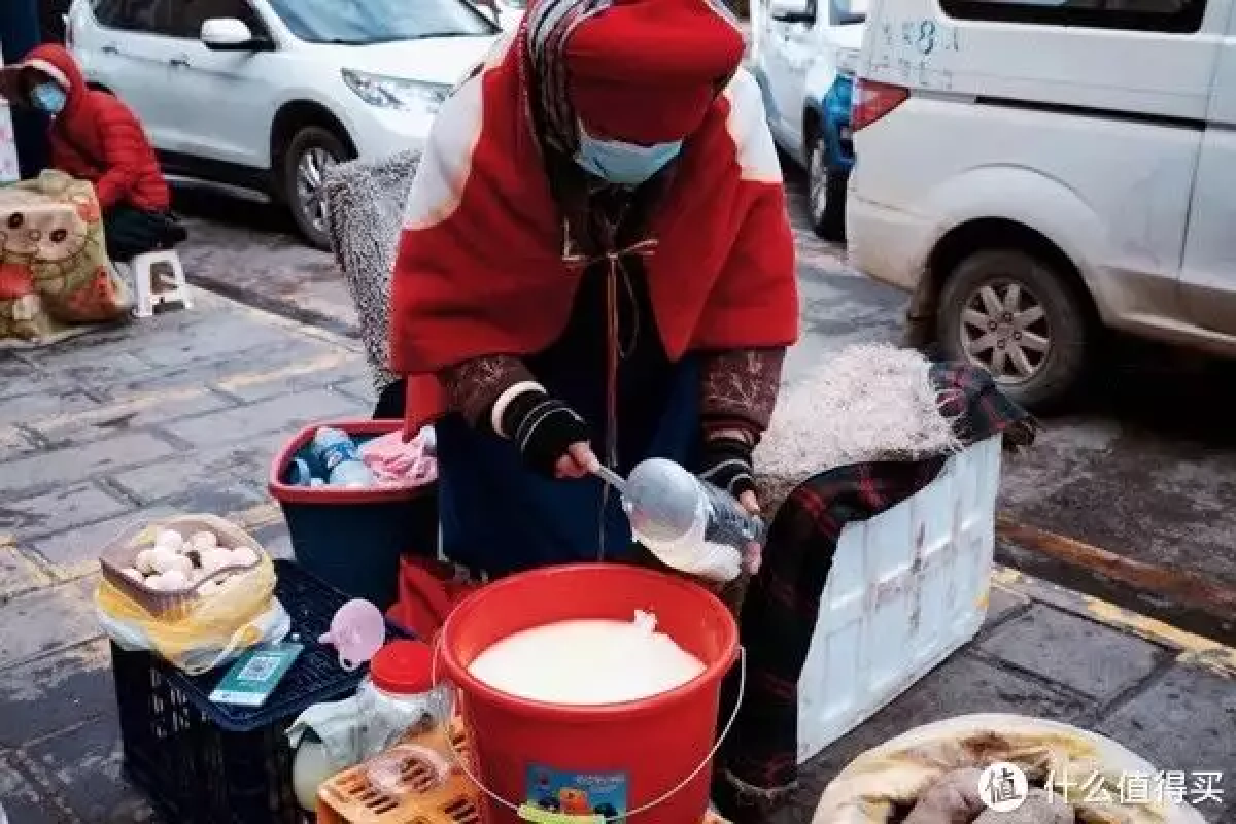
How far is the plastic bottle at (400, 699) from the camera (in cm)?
235.0
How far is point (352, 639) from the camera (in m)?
2.580
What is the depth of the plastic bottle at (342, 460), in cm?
317.6
